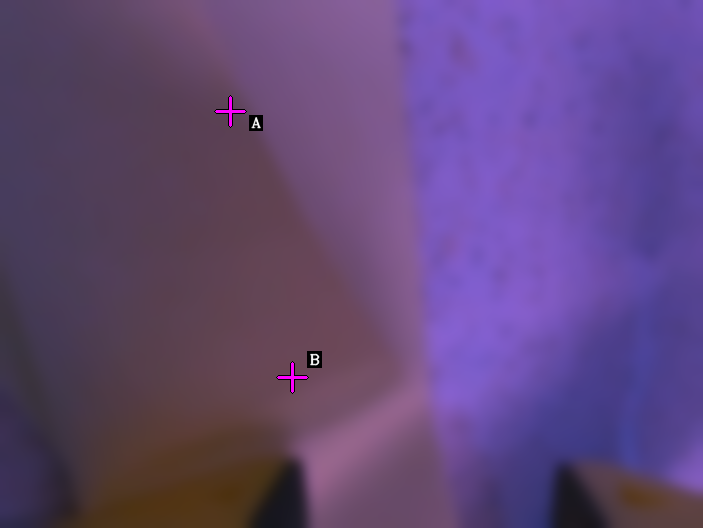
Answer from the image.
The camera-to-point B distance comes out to 95 millimeters.
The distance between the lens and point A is 81 millimeters.
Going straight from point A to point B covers 38 millimeters.
